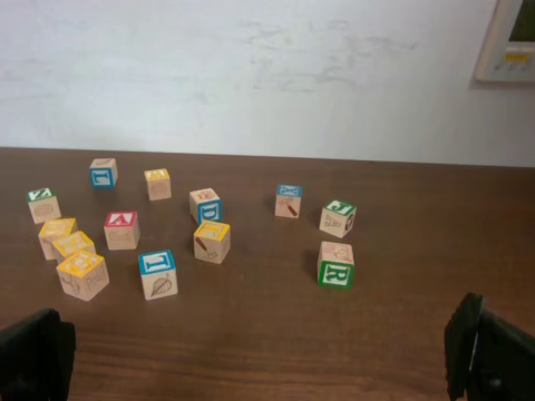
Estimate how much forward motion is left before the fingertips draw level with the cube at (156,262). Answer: Moving straight along its axis, the tool tip reaches the level of the cube at (156,262) after 8.0 in.
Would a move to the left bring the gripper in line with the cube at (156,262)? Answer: yes
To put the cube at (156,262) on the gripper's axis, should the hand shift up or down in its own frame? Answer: To aim directly at the cube at (156,262), the end effector must shift, in its own frame, down.
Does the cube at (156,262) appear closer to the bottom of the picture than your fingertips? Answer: No.
